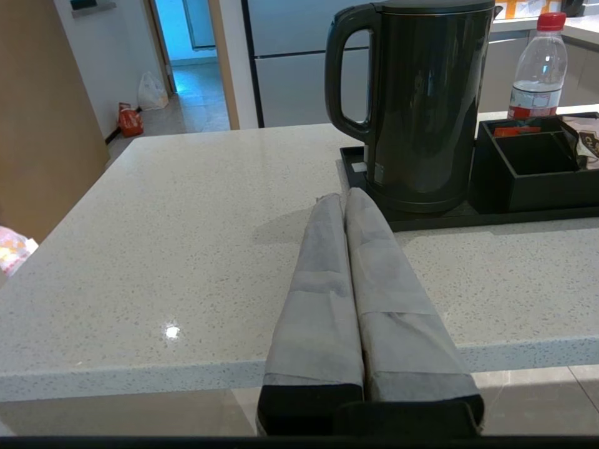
From where the camera stands, is the kettle located at column 427, row 106 or the spot at pixel column 166, row 47 closer? Reply in plain English.

the kettle located at column 427, row 106

Quick check: how far is the kettle located at column 427, row 106 from the spot at pixel column 37, row 254? Reply in plain English.

Around 0.53 m.

Please report the distance between the lens and the spot at pixel column 428, row 126. Reply in plain English.

Somewhere near 0.49 m.

If I'm looking through this camera, how far away is the spot at pixel column 267, row 59? Reply in plain English.

Roughly 1.98 m.

What's the z-distance of the spot at pixel column 153, row 18 from the camera? Reply in plain English.

The spot at pixel column 153, row 18 sits about 4.66 m away.

Figure out whether the spot at pixel column 67, row 104 or the spot at pixel column 570, row 325 is nearer the camera. Reply in plain English.

the spot at pixel column 570, row 325

Depth to the spot at pixel column 37, row 254, please. Reply in plain English.

It's roughly 0.55 m from the lens.

